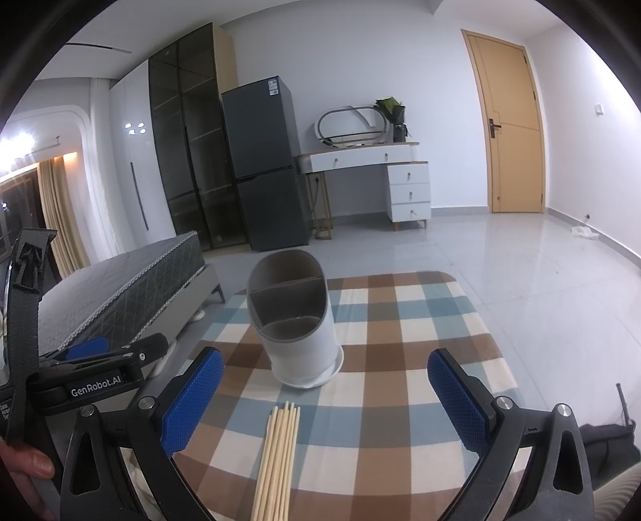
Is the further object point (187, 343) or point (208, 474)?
point (187, 343)

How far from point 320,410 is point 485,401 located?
11.11 inches

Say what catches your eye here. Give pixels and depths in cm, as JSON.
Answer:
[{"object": "checked tablecloth", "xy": [400, 353], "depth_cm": 37.3}, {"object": "grey-white utensil holder", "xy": [294, 320], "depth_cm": 31.1}]

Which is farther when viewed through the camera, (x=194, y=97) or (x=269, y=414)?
(x=194, y=97)

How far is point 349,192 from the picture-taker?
2266mm

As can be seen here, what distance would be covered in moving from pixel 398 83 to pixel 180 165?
213.3cm

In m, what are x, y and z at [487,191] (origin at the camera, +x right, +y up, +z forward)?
(1.704, 0.915, 2.096)

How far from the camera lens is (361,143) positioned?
6.476 ft

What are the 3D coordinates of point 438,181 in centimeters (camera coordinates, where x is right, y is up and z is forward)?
(109.4, 94.9, 212.5)

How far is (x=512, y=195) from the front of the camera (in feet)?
6.758

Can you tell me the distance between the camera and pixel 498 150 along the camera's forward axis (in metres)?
1.860

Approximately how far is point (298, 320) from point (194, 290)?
95.3 cm

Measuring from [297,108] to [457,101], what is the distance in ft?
5.147

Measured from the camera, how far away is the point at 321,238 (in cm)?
207.8

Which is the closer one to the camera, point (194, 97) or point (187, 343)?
point (187, 343)

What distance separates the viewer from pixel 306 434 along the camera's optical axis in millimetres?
271

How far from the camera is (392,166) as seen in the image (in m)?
1.683

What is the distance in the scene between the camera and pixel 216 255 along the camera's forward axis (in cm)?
210.6
